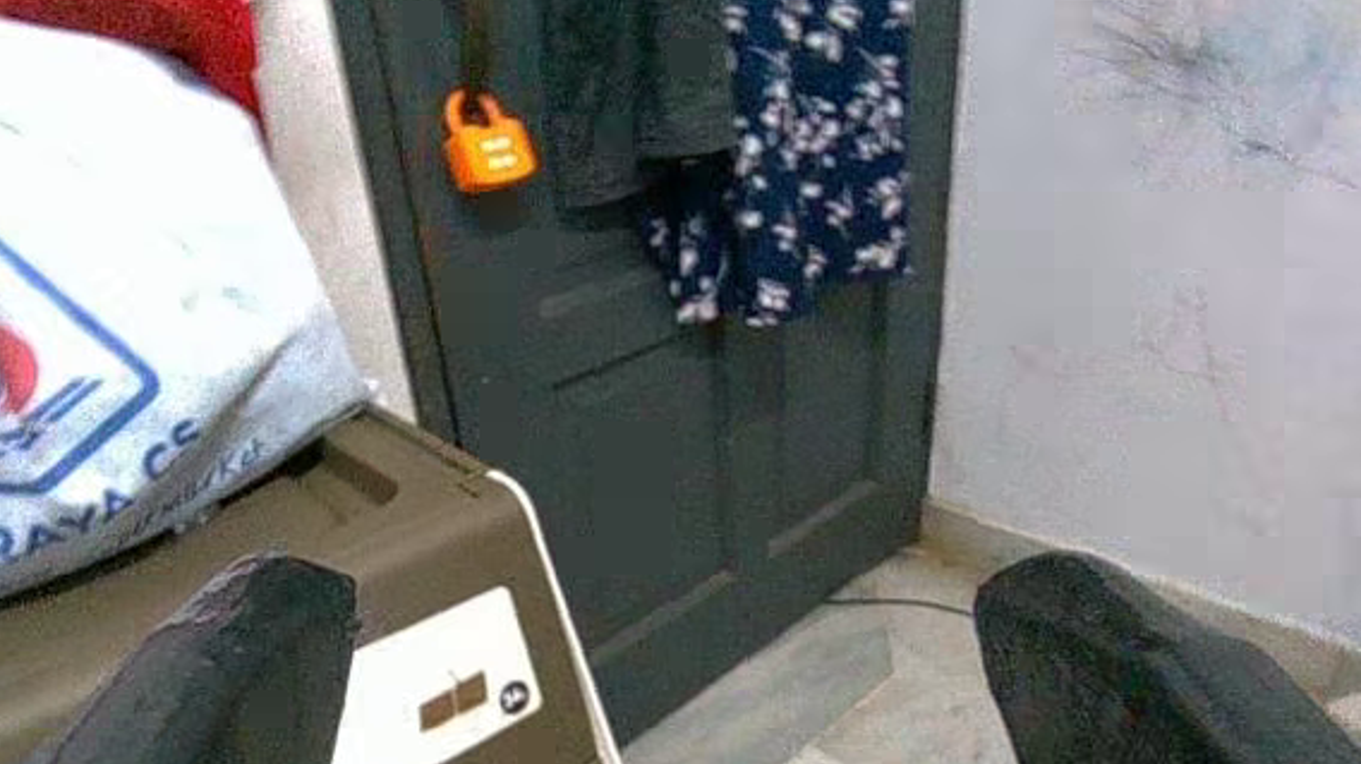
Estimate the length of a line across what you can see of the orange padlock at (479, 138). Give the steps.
True size ≈ 6.9 cm
Edges: (444, 147), (525, 127)
Apparent size = √((525 − 444)² + (147 − 127)²) = 83 px
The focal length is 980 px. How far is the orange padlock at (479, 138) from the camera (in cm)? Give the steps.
Distance = focal length × true size / apparent size = 980 × 6.9 / 83 = 81.5 cm
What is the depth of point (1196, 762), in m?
0.068
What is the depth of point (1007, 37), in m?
1.128
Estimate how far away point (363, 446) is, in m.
0.412
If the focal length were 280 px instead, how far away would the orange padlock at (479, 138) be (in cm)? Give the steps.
Distance = focal length × true size / apparent size = 280 × 6.9 / 83 = 23.3 cm
